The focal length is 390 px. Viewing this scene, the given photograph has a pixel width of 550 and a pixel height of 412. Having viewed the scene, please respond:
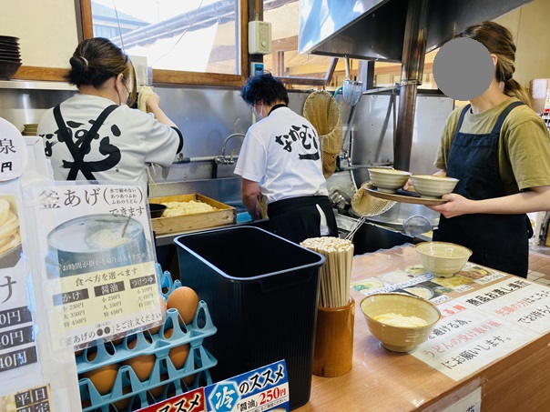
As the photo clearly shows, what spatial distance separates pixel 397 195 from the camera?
1.52 metres

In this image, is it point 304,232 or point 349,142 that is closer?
point 304,232

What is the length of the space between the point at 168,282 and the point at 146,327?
0.39 m

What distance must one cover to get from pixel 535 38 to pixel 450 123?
15.1ft

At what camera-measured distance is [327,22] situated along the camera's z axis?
2.54 meters

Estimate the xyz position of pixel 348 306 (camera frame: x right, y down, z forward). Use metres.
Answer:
(0.17, 0.23, 0.90)

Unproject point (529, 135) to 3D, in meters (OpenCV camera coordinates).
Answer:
(1.00, -0.28, 1.53)

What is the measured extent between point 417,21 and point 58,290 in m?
2.77

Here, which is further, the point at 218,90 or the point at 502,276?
the point at 218,90

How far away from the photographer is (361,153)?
150 inches

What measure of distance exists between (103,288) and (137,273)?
0.05 m

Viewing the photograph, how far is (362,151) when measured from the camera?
3.80 metres

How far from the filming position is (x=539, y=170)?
1498 mm

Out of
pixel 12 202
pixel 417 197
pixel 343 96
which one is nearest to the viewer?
pixel 12 202

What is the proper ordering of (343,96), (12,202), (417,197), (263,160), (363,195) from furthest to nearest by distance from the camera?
1. (343,96)
2. (363,195)
3. (263,160)
4. (417,197)
5. (12,202)

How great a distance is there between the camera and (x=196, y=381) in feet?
2.41

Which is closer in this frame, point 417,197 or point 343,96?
point 417,197

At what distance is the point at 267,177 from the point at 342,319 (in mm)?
1572

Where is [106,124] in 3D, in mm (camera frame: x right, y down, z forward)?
(-679, -330, 1562)

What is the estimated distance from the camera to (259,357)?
73 centimetres

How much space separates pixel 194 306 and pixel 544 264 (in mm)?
4560

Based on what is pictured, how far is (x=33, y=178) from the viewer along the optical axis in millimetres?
485

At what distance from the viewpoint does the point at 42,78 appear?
2451 millimetres
